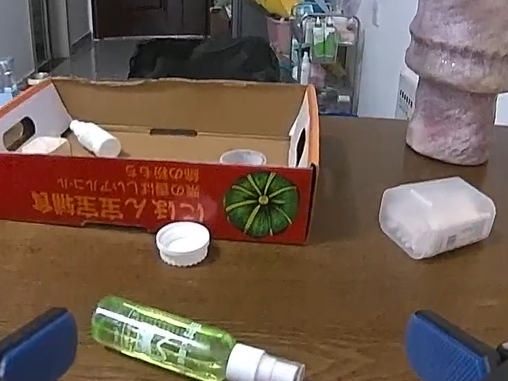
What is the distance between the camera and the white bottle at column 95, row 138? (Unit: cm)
55.4 cm.
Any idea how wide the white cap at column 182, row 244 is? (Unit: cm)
4.3 cm.
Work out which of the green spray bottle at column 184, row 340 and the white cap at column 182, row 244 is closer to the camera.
The green spray bottle.
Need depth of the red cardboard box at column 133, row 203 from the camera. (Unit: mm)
418 mm.
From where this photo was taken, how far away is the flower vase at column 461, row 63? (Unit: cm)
50.8 cm.
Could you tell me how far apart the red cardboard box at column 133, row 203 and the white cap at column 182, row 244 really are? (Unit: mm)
59 mm.
